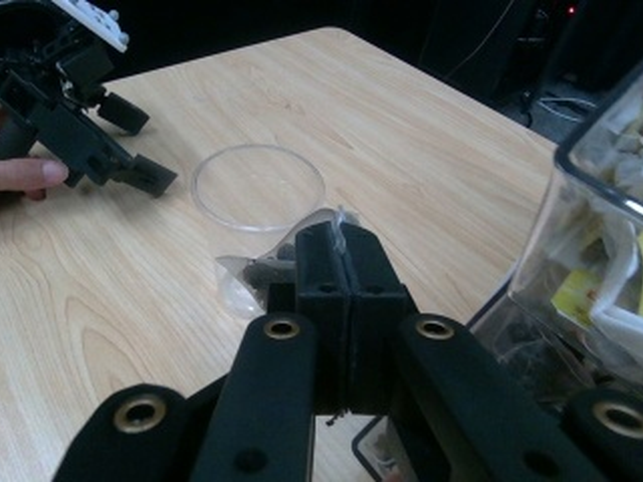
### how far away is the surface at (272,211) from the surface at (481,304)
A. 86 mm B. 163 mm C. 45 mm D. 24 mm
B

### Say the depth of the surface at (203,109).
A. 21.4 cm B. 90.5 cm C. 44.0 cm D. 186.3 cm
C

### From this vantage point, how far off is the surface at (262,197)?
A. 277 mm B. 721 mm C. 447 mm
A

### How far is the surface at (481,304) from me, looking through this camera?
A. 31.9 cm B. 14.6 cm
A

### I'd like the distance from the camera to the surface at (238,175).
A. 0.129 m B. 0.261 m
B

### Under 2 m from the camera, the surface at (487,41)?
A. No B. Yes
B

